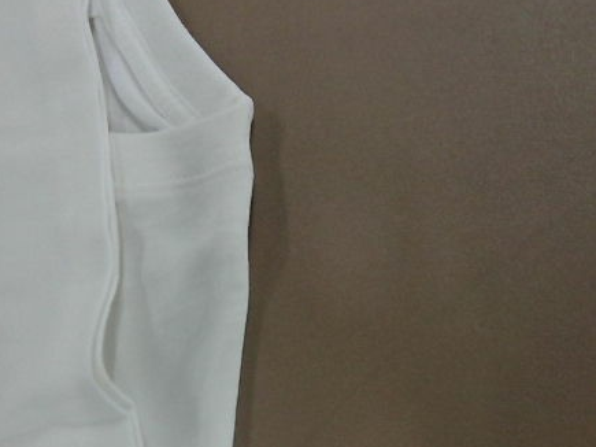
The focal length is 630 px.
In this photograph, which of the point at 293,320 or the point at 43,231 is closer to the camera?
the point at 293,320

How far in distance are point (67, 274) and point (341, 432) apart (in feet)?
0.370

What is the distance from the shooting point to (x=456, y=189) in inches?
8.20

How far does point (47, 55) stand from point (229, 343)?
5.63 inches

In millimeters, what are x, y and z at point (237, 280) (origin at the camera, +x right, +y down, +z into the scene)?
(-20, 19, 214)

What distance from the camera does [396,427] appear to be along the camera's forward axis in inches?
7.56

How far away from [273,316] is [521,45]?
0.125m

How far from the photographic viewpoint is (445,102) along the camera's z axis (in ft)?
0.716

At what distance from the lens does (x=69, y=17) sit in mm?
265

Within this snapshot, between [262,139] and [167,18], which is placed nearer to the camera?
[262,139]

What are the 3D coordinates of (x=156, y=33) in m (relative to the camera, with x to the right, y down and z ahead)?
(-0.055, -0.074, 0.255)

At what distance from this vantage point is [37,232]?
24.1cm

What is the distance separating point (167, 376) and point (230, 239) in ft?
0.166

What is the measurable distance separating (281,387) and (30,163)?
0.132 metres

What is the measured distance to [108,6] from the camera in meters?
0.264

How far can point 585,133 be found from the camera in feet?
0.664

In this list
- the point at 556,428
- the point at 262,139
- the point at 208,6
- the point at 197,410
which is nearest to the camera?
the point at 556,428

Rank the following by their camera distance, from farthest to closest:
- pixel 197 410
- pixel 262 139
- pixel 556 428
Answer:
pixel 262 139, pixel 197 410, pixel 556 428

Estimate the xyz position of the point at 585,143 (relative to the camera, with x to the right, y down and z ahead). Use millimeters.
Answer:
(92, -26, 202)

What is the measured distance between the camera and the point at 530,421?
0.182 metres

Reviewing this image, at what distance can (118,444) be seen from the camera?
8.08 inches

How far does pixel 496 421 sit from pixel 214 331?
0.310 ft

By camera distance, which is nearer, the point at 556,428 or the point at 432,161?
the point at 556,428
